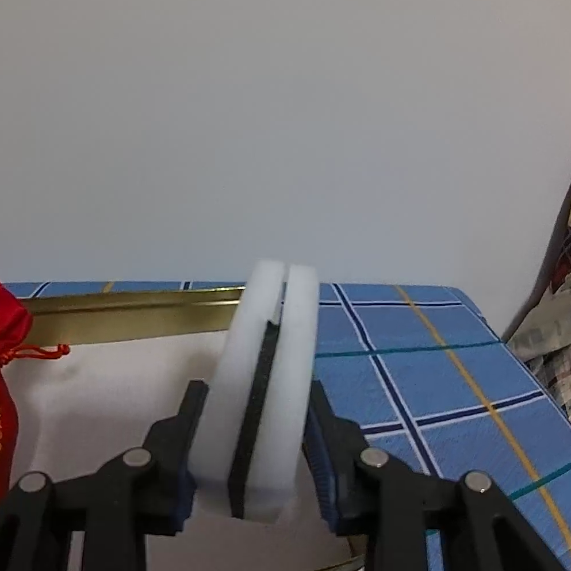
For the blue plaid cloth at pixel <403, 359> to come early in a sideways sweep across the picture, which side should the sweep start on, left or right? right
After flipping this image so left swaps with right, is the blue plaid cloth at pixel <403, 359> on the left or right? left
